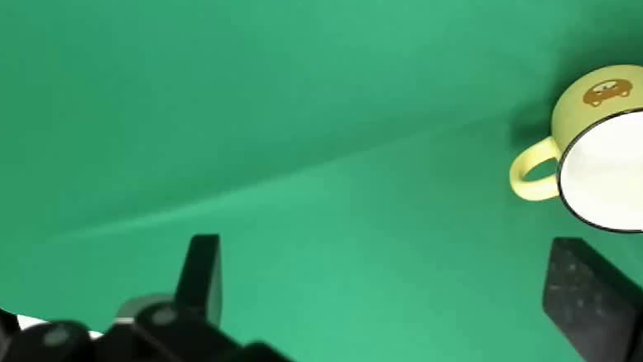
<question>Find the depth of the point at 551,341. In centimeters, please. Answer in a sentence.</question>
<answer>In this image, the depth of the point at 551,341 is roughly 61.7 cm.</answer>
<question>For this image, determine the depth of the point at 124,98. In centimeters, please. Answer in a sentence.</question>
<answer>The picture puts the point at 124,98 at a depth of 55.0 cm.</answer>
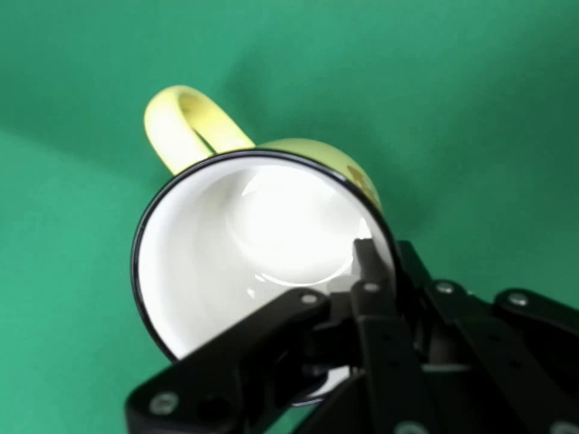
<question>Find the depth of the point at 53,402. In centimeters, please. Answer in a sentence.</question>
<answer>In this image, the depth of the point at 53,402 is roughly 29.3 cm.</answer>
<question>For this image, determine the depth of the point at 78,185. In centimeters, please. Answer in a sentence.</question>
<answer>The picture puts the point at 78,185 at a depth of 25.3 cm.</answer>
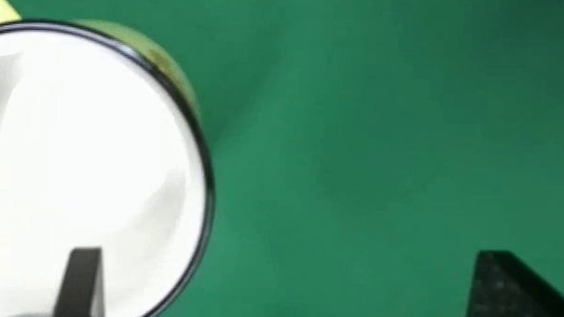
<question>Find the depth of the point at 539,262. In centimeters, please. Answer in a sentence.</question>
<answer>In this image, the depth of the point at 539,262 is roughly 29.3 cm.</answer>
<question>For this image, determine the depth of the point at 144,33. In centimeters, please. Answer in a sentence.</question>
<answer>The picture puts the point at 144,33 at a depth of 25.4 cm.</answer>
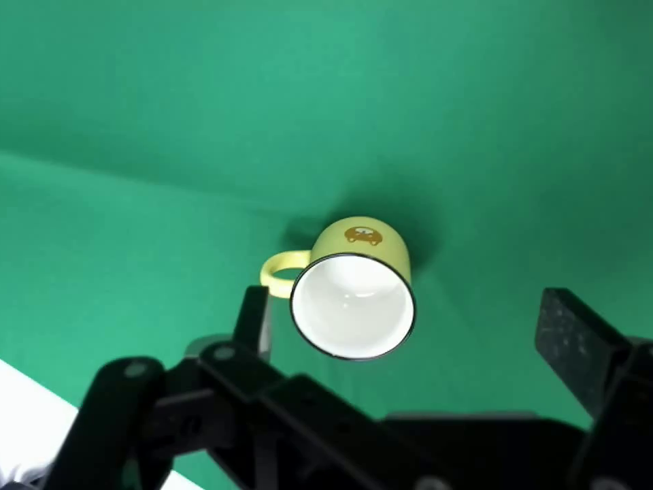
<question>Find the depth of the point at 177,263. In centimeters, please. Answer in a sentence.</question>
<answer>In this image, the depth of the point at 177,263 is roughly 48.3 cm.</answer>
<question>For this image, determine the depth of the point at 451,469. In centimeters, please. Answer in a sentence.</question>
<answer>The picture puts the point at 451,469 at a depth of 7.4 cm.</answer>
